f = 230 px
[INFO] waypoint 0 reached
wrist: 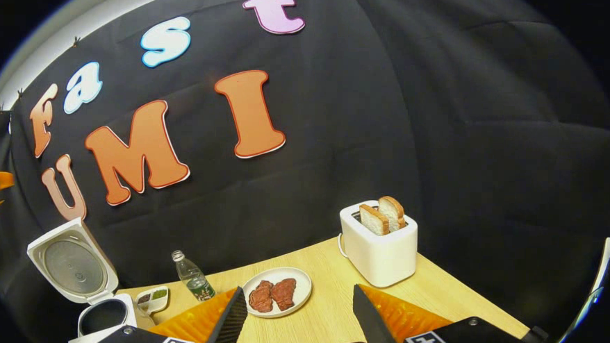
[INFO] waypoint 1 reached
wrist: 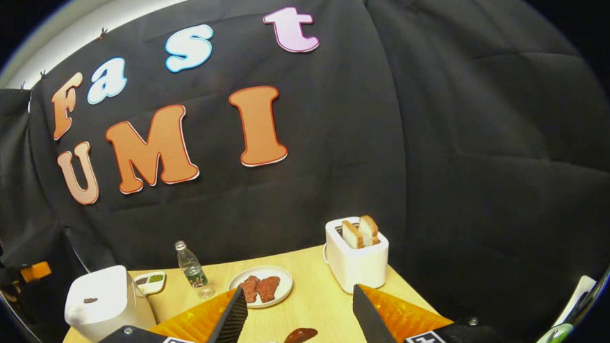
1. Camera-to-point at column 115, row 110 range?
Roughly 0.594 m from the viewpoint.
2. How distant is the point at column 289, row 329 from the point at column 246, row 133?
It's about 0.681 m.
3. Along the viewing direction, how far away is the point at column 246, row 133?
It's 0.736 m away.
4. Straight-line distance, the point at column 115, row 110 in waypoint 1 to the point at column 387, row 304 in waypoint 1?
That's roughly 0.993 m.
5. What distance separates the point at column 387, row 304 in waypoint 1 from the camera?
Maybe 0.099 m.
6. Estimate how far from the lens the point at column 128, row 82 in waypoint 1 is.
0.588 m from the camera.
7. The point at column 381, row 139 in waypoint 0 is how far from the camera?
Roughly 0.770 m.
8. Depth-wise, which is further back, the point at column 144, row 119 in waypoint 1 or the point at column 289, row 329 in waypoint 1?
That's the point at column 144, row 119 in waypoint 1.
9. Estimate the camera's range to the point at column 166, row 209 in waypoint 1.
It's about 0.714 m away.
